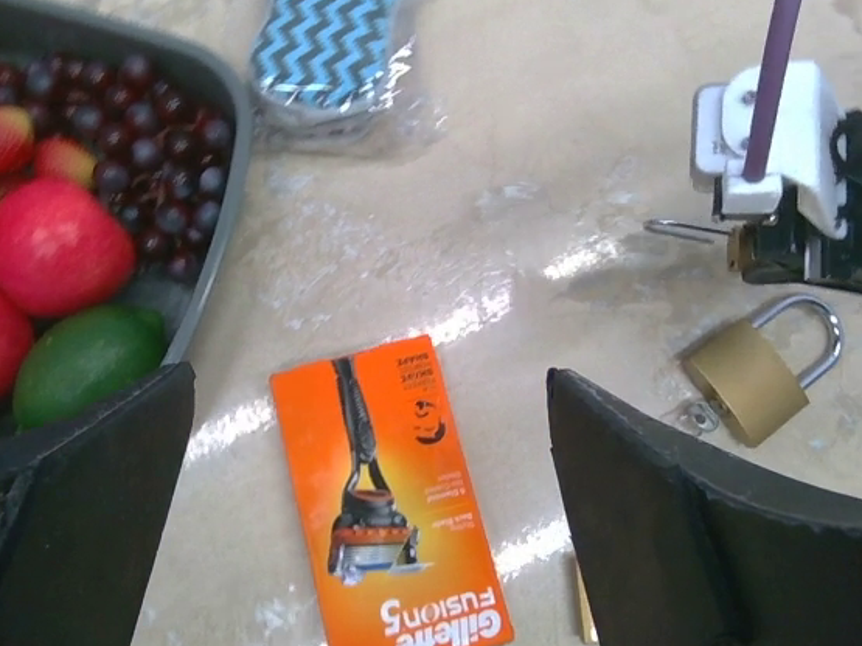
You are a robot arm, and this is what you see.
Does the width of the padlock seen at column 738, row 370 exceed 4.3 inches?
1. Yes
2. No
2
